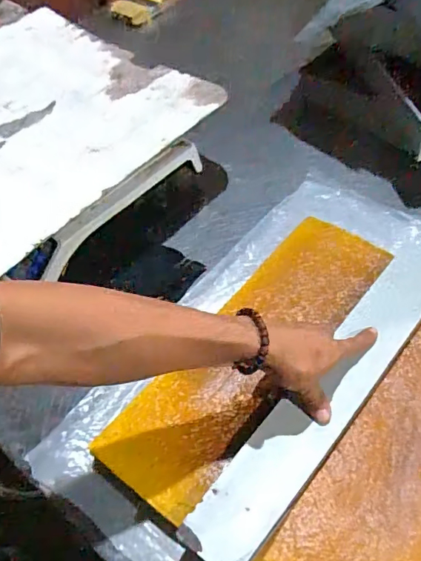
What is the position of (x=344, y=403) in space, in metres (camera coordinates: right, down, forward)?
(0.139, 0.128, 0.480)

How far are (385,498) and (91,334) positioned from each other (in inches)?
12.47

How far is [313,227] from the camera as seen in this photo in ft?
2.232

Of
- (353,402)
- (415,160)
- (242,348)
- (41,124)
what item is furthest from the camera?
(41,124)

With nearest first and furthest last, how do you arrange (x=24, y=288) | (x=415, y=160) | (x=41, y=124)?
1. (x=24, y=288)
2. (x=415, y=160)
3. (x=41, y=124)

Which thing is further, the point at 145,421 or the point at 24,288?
the point at 145,421

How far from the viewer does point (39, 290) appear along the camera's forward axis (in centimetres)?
35.0

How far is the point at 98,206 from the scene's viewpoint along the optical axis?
2.183ft

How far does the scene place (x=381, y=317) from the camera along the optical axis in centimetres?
54.3

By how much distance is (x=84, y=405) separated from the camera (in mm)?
565

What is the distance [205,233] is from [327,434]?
1.178 ft

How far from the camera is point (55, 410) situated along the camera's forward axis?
58.5cm

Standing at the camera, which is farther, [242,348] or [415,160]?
[415,160]

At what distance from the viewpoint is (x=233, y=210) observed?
2.439 feet

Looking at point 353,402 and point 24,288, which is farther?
point 353,402

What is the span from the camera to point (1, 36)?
899mm

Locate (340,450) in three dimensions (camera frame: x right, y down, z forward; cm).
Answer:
(13.3, 17.4, 46.7)

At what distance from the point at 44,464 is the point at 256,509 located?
0.245 meters

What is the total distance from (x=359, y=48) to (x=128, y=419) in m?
0.559

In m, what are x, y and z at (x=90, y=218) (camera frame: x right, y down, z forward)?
(-0.154, -0.076, 0.671)

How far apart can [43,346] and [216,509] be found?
0.736 ft

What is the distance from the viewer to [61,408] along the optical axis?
58.8cm

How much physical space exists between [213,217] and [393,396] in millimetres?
374
